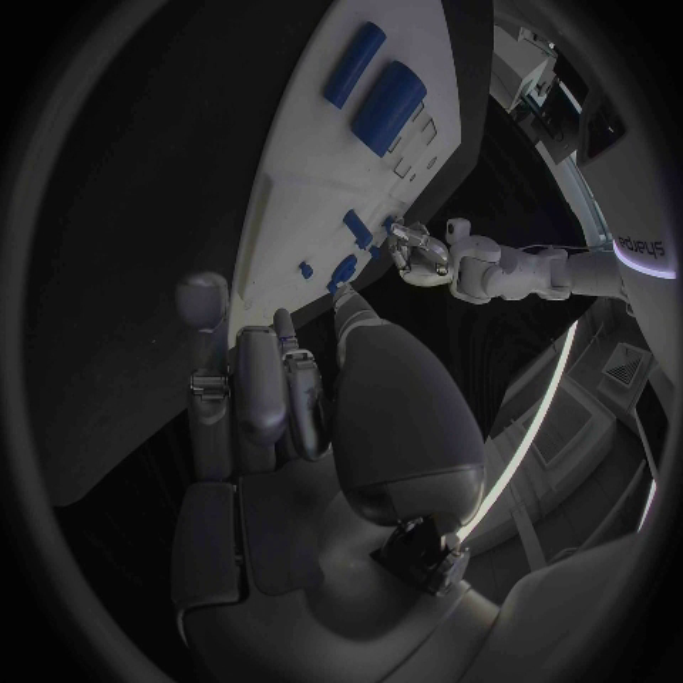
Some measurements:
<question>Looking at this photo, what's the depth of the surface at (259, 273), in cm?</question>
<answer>17 cm</answer>
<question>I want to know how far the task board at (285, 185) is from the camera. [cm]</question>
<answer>11 cm</answer>
